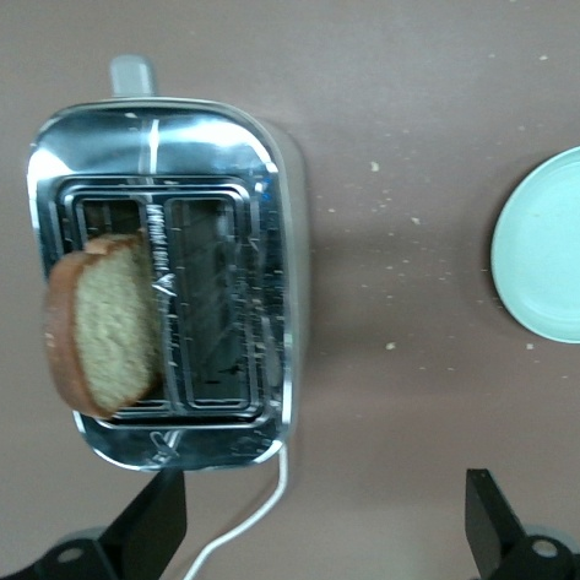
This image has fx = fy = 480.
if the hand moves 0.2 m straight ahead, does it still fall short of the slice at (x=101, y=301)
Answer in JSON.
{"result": false}
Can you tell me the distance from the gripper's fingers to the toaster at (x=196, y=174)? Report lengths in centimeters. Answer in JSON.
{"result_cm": 19.2}
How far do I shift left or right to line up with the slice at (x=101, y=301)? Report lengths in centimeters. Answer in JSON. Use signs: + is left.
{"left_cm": 13.8}
